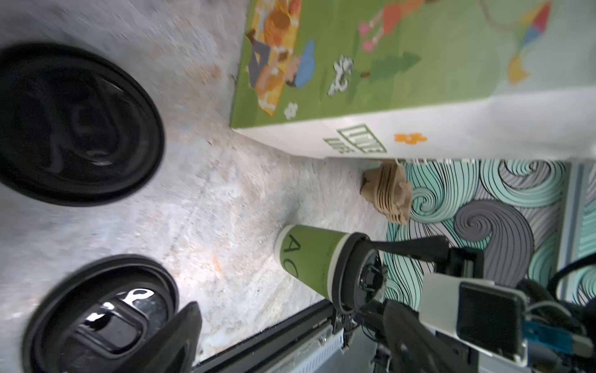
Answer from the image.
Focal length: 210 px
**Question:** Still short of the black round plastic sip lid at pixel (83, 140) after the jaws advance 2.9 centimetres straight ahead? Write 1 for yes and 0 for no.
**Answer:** 1

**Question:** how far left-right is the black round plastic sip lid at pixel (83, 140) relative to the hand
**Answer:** 11.9 centimetres to the left.

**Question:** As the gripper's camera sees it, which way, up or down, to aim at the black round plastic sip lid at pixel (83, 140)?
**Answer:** Up.

